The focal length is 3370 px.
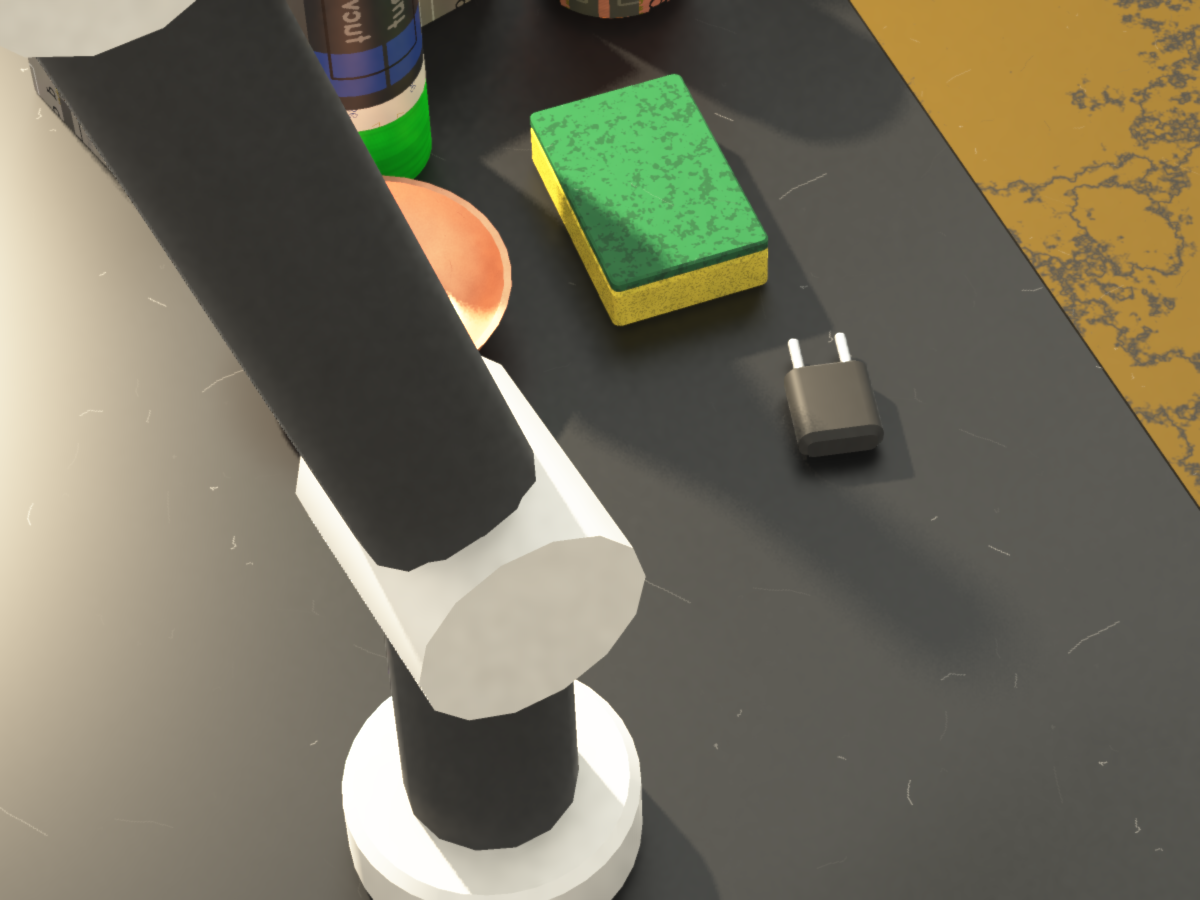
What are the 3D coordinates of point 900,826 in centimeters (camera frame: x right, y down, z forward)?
(10.8, 13.5, 121.2)

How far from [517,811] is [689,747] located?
0.340ft

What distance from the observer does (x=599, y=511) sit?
1.056 metres

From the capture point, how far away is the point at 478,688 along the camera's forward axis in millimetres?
1063

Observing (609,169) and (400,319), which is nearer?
(400,319)

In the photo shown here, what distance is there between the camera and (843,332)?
136.0 cm

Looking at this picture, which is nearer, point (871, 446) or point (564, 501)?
point (564, 501)

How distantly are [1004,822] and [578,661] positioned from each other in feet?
0.693

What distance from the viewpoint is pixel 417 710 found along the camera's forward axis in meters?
1.116

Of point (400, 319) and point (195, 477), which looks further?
point (195, 477)

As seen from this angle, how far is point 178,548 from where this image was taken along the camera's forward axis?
1300 mm

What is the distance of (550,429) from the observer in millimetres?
1332

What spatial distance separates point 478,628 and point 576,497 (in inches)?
2.02

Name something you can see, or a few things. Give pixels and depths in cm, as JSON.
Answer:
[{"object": "charger", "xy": [832, 404], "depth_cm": 131.7}]

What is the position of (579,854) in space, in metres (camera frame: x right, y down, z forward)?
(-0.007, 0.140, 1.167)

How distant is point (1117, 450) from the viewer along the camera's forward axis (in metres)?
1.318

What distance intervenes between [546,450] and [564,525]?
0.125ft

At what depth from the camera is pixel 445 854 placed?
1.169 meters
